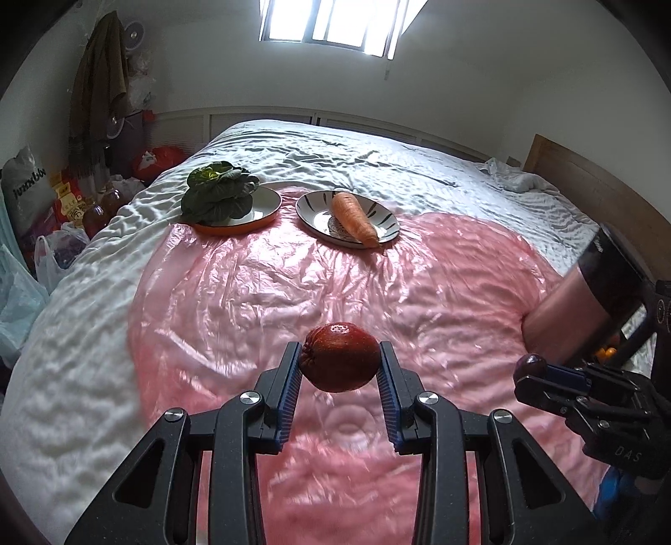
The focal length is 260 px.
Operator: From this vantage point, how far off is the plum at [530, 364]? I need it in cm.
Robot: 12.8
Operator: So how far away from us is the striped plate at [318, 218] in this picture? I need it in cm.
Robot: 47.3
Operator: What depth would a depth sensor at the camera report for the surface at [272, 390]? I need it in cm.
Robot: 8.4
